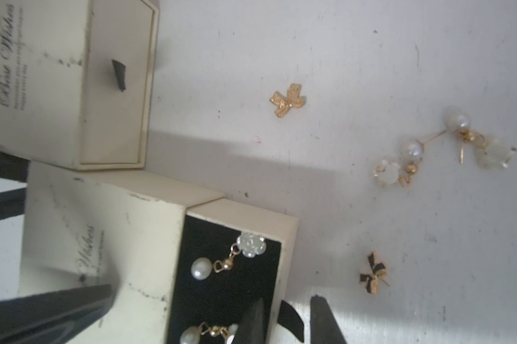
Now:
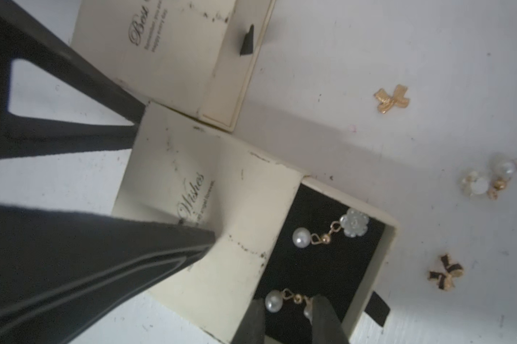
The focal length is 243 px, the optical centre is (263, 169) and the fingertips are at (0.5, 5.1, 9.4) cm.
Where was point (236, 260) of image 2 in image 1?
[140, 308]
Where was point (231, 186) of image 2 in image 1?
[120, 233]
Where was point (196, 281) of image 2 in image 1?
[109, 335]
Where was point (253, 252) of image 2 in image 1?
[154, 297]
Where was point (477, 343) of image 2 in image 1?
[423, 340]
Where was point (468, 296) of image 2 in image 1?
[403, 294]
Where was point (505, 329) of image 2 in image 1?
[448, 322]
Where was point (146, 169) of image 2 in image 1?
[40, 231]
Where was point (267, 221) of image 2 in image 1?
[160, 262]
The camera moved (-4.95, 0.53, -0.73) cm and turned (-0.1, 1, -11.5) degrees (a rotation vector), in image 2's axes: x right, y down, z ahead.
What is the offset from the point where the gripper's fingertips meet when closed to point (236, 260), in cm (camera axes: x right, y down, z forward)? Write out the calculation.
In image 1: (140, 308)
Lens distortion: small
Without the rotation = (140, 308) rotated by (0.1, -1, 11.5) degrees = (109, 281)
Parallax in x = 109 - 236 = -127 px
Pixels from centre = 109 - 263 = -154 px
Depth = (focal length * move right - pixels from centre * move ahead) / parallax = (243 * (-4.95) - (-154) * (-0.73)) / (-127) = (-1202.85 - 112.42) / (-127) = -1315.27 / (-127) = 10.4 cm
Right of the camera ≈ -1.2 cm
Down from the camera ≈ 3.6 cm
From the fingertips = (right, down, depth) - fingertips = (-1.2, 3.6, 10.4) - (0.5, 5.1, 9.4) = (-1.7, -1.5, 1.0) cm
Would the fingertips close on that exact spot? maybe
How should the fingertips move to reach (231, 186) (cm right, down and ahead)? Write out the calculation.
In image 1: (120, 233)
Lens distortion: small
Without the rotation = (120, 233) rotated by (0.1, -1, 11.5) degrees = (104, 203)
Parallax in x = 104 - 231 = -127 px
Pixels from centre = 104 - 263 = -159 px
Depth = (focal length * move right - pixels from centre * move ahead) / parallax = (243 * (-4.95) - (-159) * (-0.73)) / (-127) = (-1202.85 - 116.07) / (-127) = -1318.92 / (-127) = 10.4 cm
Right of the camera = (x - centre x) * depth / focal length = (231 - 263) * 10.4 / 243 = -1.4 cm
Down from the camera = (y - centre y) * depth / focal length = (186 - 169) * 10.4 / 243 = 0.7 cm
From the fingertips = (right, down, depth) - fingertips = (-1.4, 0.7, 10.4) - (0.5, 5.1, 9.4) = (-1.9, -4.4, 1.0) cm
Would the fingertips close on that exact spot? no
